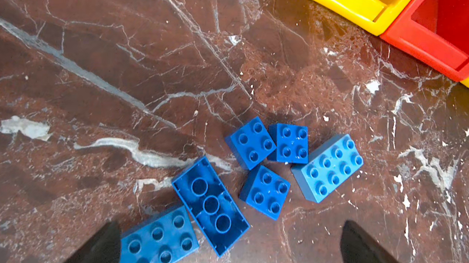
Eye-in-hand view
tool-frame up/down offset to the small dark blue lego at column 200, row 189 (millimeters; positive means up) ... -60
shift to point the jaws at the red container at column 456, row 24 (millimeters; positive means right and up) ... 290, 22
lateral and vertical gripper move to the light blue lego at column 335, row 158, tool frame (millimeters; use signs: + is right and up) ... 102, -68
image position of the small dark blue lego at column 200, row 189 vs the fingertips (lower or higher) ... higher
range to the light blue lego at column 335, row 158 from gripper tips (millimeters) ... 173
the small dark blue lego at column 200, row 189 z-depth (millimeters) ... 193
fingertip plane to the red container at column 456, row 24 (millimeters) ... 254
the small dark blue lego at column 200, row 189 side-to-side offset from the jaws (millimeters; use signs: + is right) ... -21
